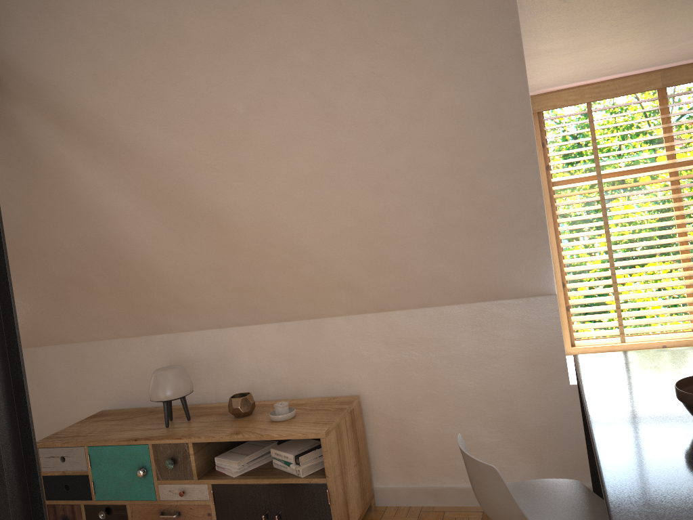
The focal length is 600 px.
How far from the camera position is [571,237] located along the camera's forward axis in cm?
350

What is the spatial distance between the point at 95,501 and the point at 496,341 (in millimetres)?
2319

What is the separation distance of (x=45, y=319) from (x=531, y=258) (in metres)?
2.92

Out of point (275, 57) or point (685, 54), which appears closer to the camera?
point (275, 57)

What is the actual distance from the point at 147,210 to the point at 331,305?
1119mm

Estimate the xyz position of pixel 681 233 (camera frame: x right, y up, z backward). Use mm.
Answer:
(1920, 7, -3434)

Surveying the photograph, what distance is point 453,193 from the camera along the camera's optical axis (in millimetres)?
2486

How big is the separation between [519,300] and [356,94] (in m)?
1.54

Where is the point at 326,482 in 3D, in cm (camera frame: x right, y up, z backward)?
(-9, -117, -282)

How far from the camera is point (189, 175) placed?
2530mm

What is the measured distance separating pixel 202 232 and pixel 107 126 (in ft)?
2.31

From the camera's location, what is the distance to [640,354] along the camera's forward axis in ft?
7.58

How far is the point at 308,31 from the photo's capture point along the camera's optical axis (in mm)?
1922

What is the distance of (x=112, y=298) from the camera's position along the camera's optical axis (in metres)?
3.44

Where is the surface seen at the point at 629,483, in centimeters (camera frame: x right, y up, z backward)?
(62, -55, -132)

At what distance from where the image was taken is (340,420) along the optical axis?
302cm

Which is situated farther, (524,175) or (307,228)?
(307,228)

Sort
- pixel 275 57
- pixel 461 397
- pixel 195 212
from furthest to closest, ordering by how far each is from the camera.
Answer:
pixel 461 397 → pixel 195 212 → pixel 275 57

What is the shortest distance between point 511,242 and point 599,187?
106 cm

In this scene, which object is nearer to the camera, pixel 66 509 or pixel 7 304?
pixel 7 304

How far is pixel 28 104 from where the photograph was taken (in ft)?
7.48

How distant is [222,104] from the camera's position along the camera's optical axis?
2.20 m

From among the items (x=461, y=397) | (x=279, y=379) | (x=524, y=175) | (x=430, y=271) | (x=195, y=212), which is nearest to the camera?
(x=524, y=175)
